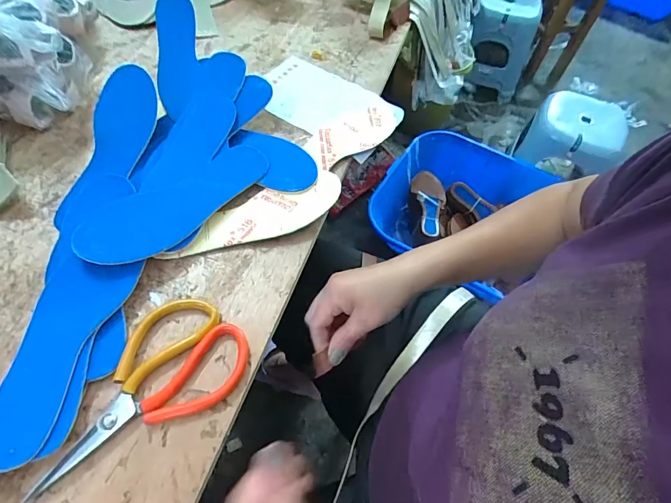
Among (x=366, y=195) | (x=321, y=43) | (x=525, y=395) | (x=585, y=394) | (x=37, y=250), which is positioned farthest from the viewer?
(x=366, y=195)

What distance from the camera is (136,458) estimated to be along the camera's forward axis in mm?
321

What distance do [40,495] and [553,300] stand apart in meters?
0.39

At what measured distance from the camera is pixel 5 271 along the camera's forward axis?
0.40 m

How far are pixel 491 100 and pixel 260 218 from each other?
4.943 feet

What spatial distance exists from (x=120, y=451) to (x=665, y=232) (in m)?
0.40

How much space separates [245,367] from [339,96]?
405mm

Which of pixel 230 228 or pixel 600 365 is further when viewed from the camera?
pixel 230 228

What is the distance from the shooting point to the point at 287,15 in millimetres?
695

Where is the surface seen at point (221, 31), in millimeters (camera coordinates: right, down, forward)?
(-186, -360, 654)

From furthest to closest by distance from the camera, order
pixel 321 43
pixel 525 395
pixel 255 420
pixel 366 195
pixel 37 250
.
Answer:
1. pixel 366 195
2. pixel 255 420
3. pixel 321 43
4. pixel 37 250
5. pixel 525 395

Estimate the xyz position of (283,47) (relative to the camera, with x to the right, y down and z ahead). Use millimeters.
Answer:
(-85, -331, 648)

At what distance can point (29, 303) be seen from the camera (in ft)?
1.27

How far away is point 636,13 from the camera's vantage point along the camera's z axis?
196.5 cm

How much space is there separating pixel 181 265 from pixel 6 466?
0.678ft

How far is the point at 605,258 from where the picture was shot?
22.5 centimetres

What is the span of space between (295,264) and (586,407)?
0.30m

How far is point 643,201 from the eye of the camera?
0.763ft

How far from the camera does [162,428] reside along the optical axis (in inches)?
13.10

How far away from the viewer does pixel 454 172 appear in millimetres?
1347

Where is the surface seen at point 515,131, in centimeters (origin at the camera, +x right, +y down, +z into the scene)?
(70.6, -47.3, 156.8)

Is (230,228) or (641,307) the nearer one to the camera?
(641,307)

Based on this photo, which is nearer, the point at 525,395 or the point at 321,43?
the point at 525,395
